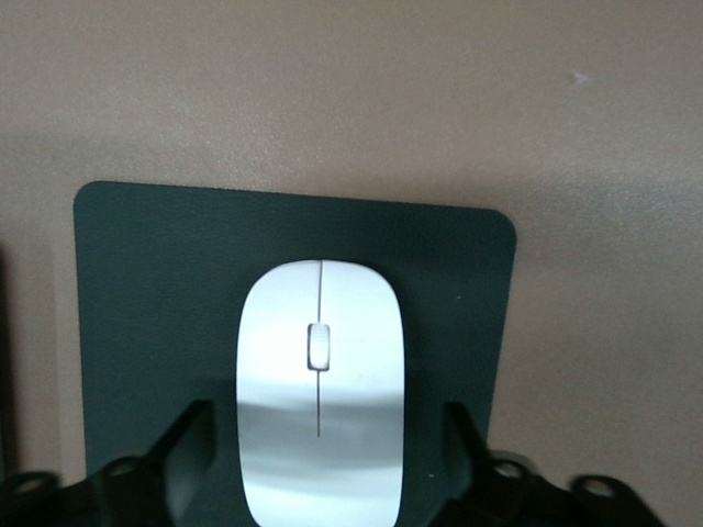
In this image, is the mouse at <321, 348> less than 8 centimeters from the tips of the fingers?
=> Yes
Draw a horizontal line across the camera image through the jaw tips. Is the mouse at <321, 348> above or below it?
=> Above
